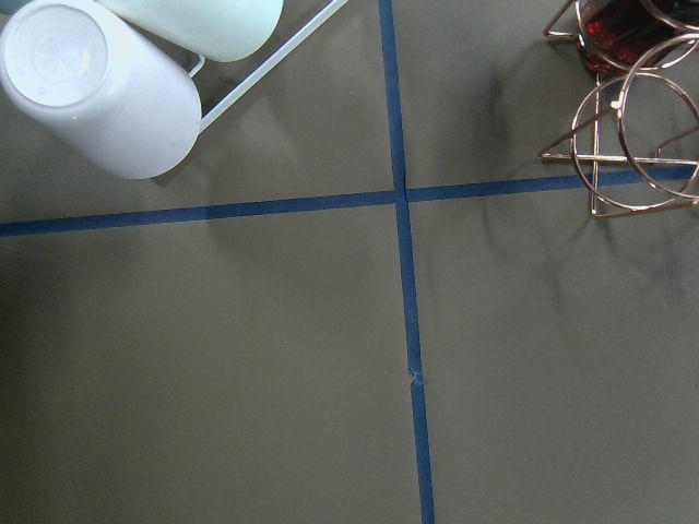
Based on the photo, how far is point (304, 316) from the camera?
37.9 cm

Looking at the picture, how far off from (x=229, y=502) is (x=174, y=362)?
0.113 m

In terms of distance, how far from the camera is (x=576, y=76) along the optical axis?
37.5cm

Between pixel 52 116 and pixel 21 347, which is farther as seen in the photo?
pixel 21 347

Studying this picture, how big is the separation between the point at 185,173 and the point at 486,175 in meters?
0.224

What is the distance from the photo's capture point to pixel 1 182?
0.379m

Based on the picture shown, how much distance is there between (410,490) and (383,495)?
0.065ft

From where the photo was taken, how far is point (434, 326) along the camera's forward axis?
0.378 m

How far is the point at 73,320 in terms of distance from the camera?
1.247 feet

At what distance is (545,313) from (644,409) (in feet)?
0.340

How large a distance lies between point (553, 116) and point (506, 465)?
26.2 centimetres

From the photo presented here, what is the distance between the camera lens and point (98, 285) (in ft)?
1.245

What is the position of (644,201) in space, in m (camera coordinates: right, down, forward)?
(0.218, -0.047, 0.376)

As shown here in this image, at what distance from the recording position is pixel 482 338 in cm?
37.8

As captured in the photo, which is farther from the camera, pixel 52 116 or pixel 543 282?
pixel 543 282

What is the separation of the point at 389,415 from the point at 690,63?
34.4 cm

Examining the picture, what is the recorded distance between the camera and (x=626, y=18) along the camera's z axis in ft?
1.013

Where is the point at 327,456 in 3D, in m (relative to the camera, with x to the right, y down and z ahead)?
(-0.017, 0.144, 0.380)

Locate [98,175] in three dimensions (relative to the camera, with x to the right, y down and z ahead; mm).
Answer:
(-187, -67, 379)

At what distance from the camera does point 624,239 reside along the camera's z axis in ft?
1.234

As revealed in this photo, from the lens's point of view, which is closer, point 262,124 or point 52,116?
point 52,116
